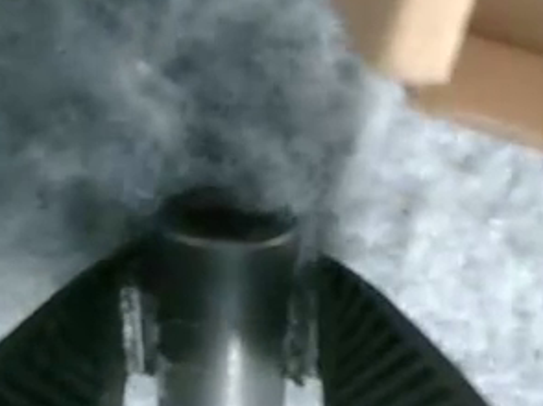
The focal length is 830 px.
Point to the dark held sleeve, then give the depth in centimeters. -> (215, 392), 10.8 cm
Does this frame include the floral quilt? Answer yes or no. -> no
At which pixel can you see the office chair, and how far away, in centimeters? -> I can't spot any office chair.
